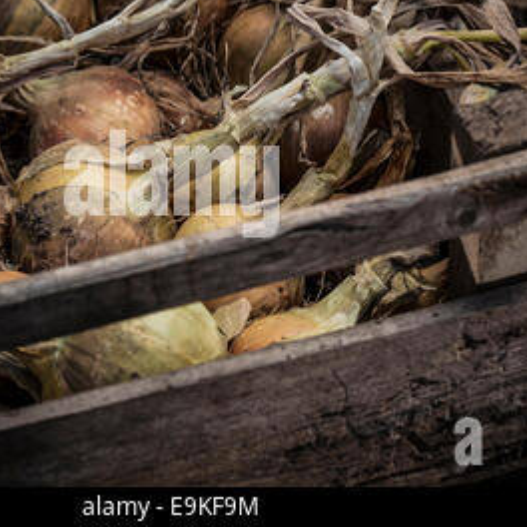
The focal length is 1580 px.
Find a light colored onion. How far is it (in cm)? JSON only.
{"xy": [70, 230], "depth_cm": 80.3}
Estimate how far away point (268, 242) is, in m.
0.69
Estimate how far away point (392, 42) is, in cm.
81.4
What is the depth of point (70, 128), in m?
0.87
